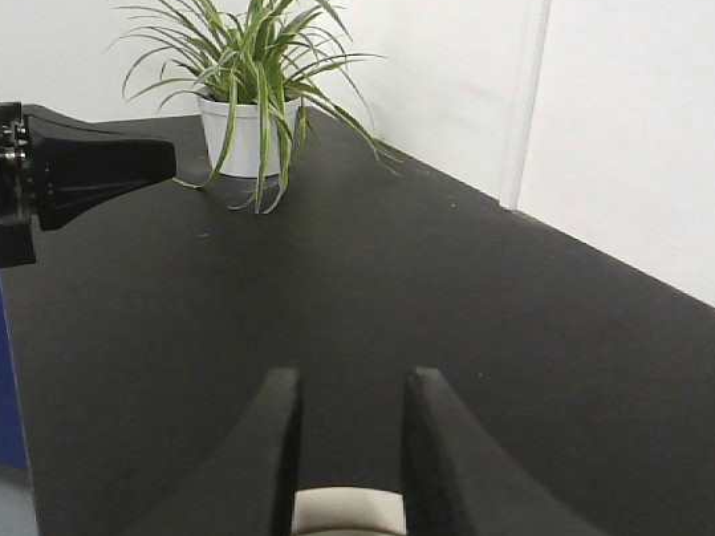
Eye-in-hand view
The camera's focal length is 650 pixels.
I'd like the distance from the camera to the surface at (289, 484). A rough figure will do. 83mm.
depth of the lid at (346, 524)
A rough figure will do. 207mm.
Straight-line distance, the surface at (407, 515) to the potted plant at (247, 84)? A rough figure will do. 1010mm.
